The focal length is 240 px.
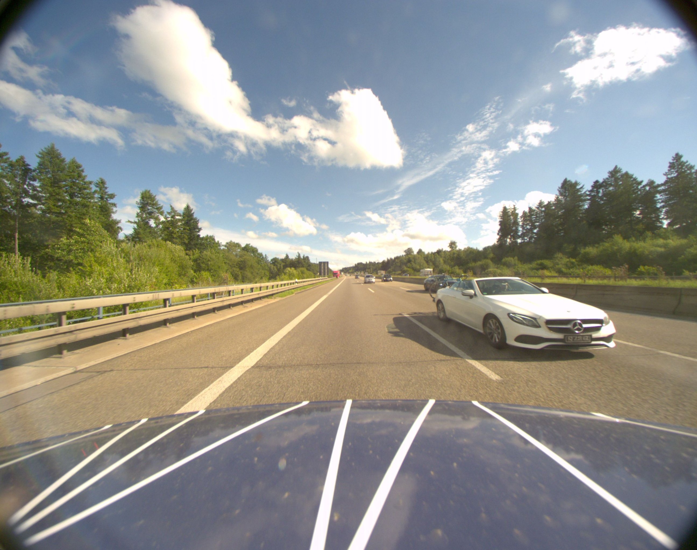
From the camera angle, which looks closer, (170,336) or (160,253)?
(170,336)

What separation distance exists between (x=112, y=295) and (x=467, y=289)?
16.2 meters

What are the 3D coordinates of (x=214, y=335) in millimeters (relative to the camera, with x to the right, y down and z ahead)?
(-4016, 1715, 7239)

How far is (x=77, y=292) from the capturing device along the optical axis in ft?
48.6

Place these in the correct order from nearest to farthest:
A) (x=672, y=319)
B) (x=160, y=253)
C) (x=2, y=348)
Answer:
1. (x=2, y=348)
2. (x=672, y=319)
3. (x=160, y=253)

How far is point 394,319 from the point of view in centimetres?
913

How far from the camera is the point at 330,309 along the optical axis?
39.3ft

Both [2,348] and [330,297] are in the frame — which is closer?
[2,348]

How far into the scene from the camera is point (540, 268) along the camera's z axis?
69771 millimetres

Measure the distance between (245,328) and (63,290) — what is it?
15248mm

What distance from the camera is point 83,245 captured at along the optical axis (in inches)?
1486

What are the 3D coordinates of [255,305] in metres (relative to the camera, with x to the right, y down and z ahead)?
(-5.31, 1.54, 13.77)

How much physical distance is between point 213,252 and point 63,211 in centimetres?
2868

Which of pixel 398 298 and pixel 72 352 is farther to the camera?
pixel 398 298

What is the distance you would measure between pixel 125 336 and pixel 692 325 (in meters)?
15.4

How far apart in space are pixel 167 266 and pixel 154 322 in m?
24.8

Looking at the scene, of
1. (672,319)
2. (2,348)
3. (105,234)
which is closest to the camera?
(2,348)

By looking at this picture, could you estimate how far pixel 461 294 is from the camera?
912 centimetres

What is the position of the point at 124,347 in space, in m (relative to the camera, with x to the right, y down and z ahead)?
(-5.42, 1.67, 5.88)

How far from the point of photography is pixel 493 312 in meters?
5.70

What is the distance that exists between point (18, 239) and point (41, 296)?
4906 cm

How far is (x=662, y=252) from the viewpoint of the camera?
51810mm

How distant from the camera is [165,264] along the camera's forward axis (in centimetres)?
2684
